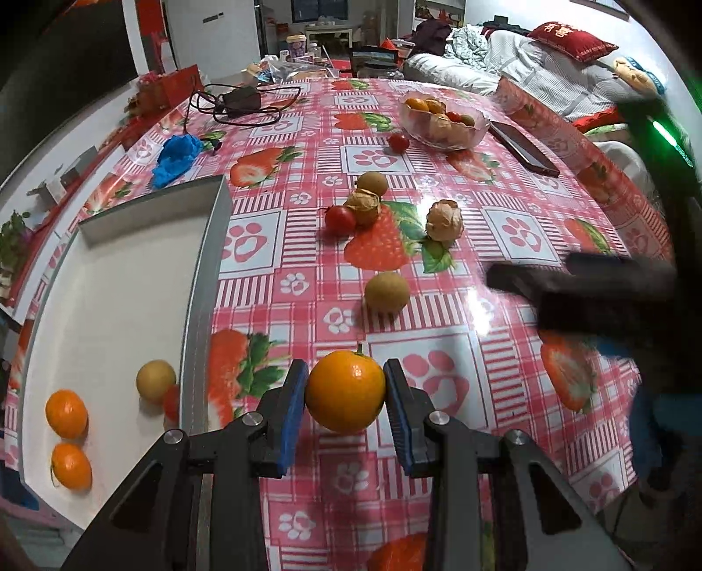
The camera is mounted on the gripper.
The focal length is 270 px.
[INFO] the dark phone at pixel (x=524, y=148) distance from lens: 30.4 cm
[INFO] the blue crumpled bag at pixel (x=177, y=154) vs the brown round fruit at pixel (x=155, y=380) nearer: The brown round fruit
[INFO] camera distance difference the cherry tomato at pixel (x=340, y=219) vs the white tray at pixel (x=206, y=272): 3.2 cm
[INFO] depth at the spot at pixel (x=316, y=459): 12.4 cm
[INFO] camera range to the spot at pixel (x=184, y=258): 19.4 cm
